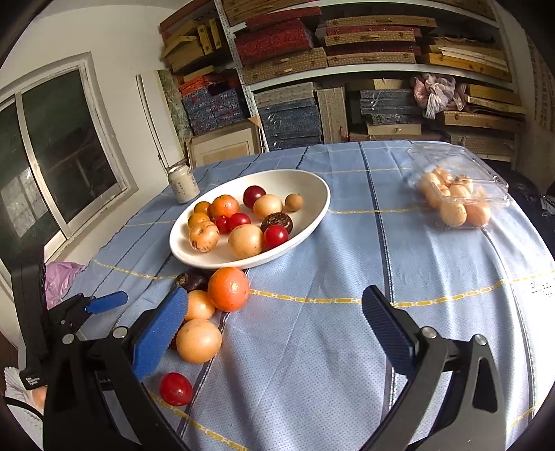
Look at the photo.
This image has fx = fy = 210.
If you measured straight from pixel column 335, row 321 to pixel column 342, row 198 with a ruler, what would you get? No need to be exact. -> They're about 22 cm apart.
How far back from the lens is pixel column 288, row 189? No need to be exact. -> The depth is 39 cm.
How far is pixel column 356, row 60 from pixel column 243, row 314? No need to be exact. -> Straight line: 133 cm.
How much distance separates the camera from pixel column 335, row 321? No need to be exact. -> About 18 cm from the camera.
